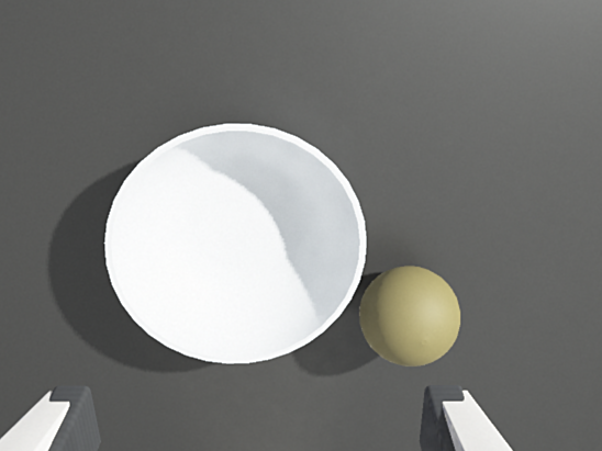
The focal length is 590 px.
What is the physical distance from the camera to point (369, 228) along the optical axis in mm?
352

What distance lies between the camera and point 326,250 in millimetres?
335

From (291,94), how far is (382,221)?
92mm

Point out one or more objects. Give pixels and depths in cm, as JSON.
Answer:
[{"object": "bowl", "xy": [235, 244], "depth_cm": 34.1}, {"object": "ball", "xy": [410, 316], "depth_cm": 31.5}]

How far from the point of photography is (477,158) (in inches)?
13.52

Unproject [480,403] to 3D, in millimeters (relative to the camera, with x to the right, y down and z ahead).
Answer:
(122, 121, 407)

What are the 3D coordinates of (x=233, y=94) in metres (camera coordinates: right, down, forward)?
(-0.036, -0.070, 0.315)

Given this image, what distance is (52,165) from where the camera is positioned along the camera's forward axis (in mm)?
317

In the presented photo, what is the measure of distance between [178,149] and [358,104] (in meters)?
0.101

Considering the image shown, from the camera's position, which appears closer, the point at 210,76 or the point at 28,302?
the point at 210,76

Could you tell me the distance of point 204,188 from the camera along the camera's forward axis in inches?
12.88

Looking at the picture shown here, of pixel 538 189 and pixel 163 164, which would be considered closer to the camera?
pixel 163 164

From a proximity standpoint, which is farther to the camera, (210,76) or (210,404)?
(210,404)

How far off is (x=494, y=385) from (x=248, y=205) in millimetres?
211

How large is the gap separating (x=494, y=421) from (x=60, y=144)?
333 millimetres

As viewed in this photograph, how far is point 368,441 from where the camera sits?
16.08 inches

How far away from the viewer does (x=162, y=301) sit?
328mm

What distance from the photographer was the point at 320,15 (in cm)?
30.5
